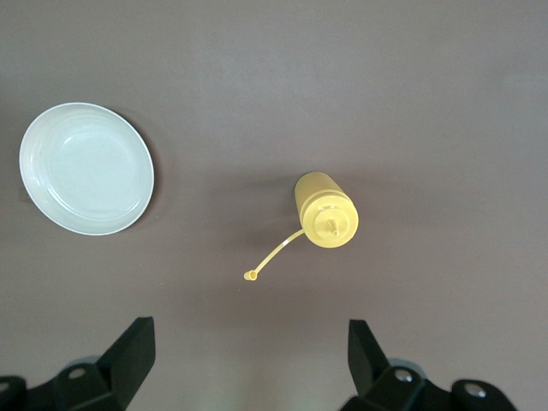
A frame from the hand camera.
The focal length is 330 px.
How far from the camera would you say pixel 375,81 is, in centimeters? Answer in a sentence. From the lens, pixel 375,81 is about 48.0cm away.
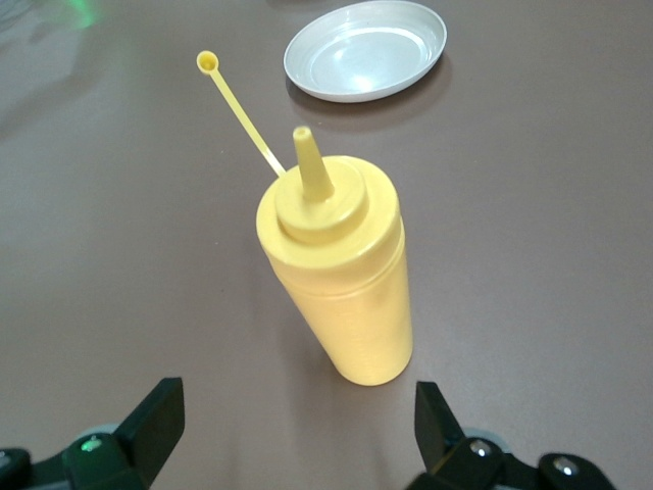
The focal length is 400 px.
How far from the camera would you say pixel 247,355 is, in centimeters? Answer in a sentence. From the lens, pixel 247,355 is about 31.2cm away.
